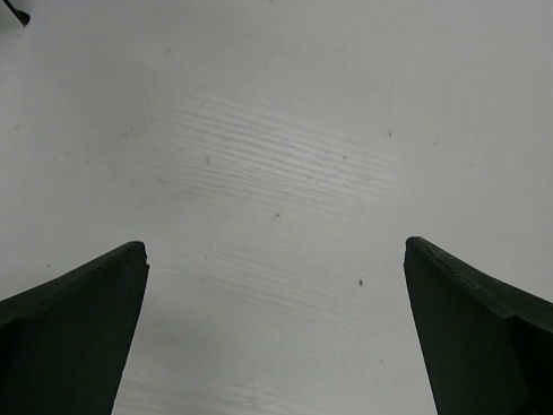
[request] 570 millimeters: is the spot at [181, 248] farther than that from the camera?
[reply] No
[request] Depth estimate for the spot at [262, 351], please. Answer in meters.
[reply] 0.29 meters
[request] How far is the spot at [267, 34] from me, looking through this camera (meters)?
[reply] 0.30 meters
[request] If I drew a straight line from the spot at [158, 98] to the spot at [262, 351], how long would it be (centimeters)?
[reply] 17 centimeters
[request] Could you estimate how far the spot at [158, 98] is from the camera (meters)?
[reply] 0.28 meters
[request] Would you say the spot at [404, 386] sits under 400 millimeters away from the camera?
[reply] Yes
